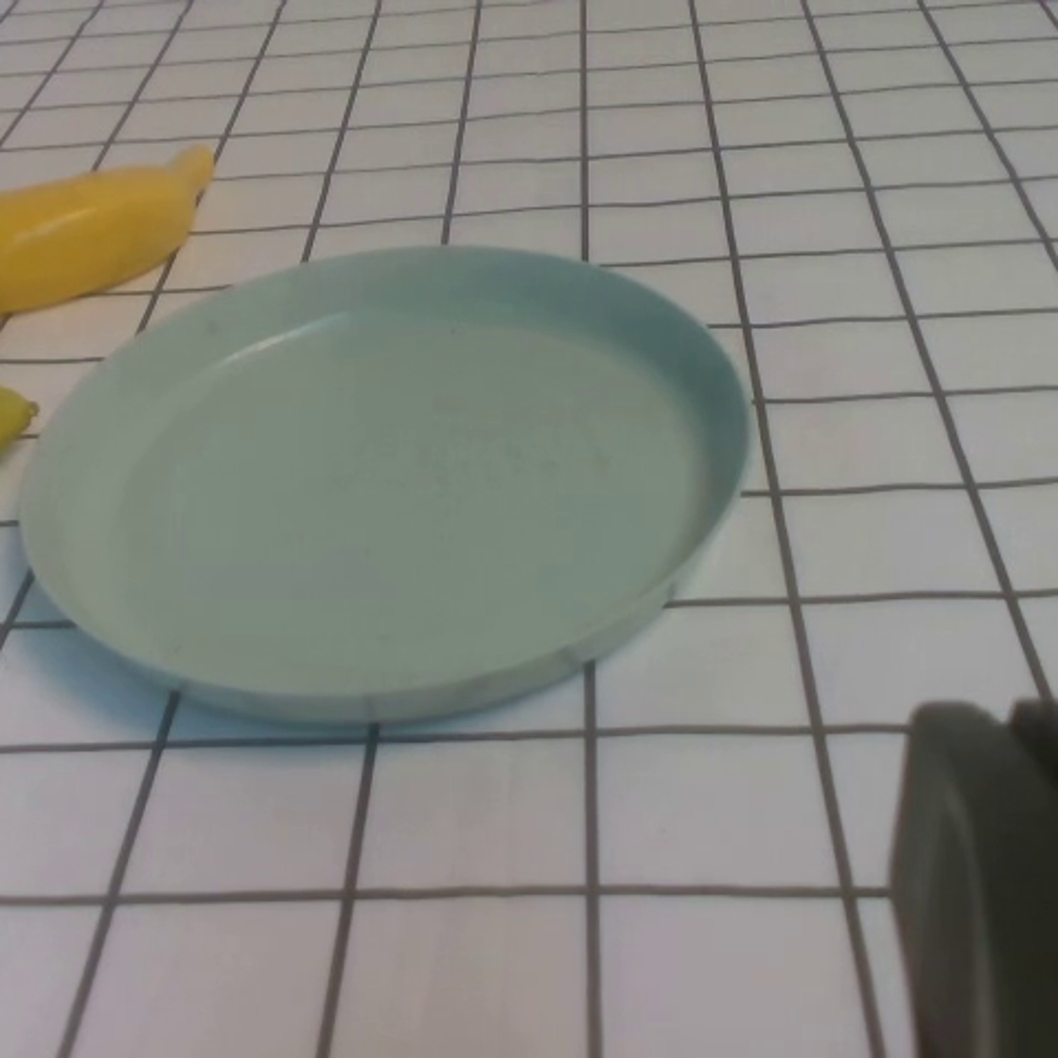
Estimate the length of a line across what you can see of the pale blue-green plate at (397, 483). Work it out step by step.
Physical size ≈ 18.6 cm
Edge pixels: (25, 486), (737, 486)
Size in the image = 737 − 25 = 712 px
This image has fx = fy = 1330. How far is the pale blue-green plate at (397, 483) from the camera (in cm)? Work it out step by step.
Distance = focal length × physical size / size in the image = 1330 × 18.6 / 712 = 34.7 cm
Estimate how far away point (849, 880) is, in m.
0.26
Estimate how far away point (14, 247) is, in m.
0.44
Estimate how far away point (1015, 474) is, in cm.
35.2
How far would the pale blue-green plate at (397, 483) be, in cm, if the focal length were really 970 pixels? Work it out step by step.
Distance = focal length × physical size / size in the image = 970 × 18.6 / 712 = 25.3 cm
